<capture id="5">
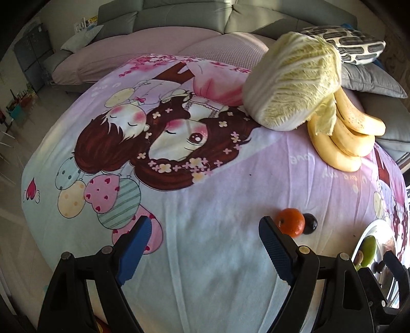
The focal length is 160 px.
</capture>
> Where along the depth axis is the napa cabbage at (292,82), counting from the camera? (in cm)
13.3 cm
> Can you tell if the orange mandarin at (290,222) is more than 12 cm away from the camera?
yes
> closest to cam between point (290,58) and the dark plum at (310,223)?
point (290,58)
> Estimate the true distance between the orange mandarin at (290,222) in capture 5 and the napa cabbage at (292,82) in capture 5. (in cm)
15.7 cm
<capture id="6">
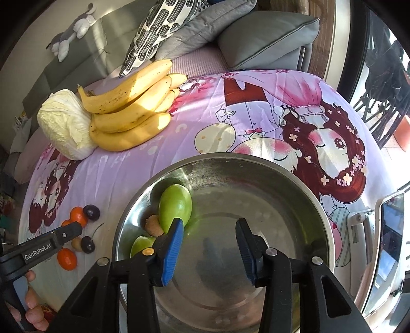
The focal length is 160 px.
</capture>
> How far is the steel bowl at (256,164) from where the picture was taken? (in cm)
16.3 cm
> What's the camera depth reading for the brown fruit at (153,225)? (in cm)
16.6 cm
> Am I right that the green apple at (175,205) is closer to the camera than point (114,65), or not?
yes
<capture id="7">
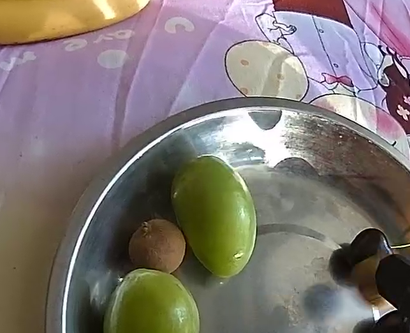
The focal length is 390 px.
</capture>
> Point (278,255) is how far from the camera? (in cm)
20.1 cm
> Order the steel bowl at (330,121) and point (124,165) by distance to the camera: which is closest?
point (124,165)
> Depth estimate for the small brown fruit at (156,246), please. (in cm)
16.7 cm
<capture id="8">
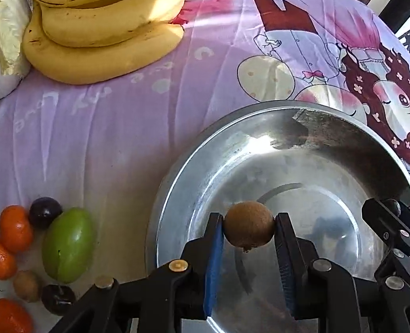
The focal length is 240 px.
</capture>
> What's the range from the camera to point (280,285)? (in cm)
16.3 cm
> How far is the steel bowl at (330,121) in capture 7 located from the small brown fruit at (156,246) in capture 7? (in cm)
12.0 cm
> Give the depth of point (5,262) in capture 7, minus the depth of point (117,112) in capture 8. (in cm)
-3.9 cm
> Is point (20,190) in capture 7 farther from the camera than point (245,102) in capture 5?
no
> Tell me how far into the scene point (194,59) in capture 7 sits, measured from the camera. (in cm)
24.6 cm
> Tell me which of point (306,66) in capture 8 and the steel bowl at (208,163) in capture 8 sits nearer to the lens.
the steel bowl at (208,163) in capture 8
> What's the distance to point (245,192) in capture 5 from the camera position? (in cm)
19.0 cm
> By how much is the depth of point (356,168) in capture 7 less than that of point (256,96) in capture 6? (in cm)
3.5 cm
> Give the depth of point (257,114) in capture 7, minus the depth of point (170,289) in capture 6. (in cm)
6.0 cm
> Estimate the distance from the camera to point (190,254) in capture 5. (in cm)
15.9 cm
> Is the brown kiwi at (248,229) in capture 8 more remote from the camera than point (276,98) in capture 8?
no
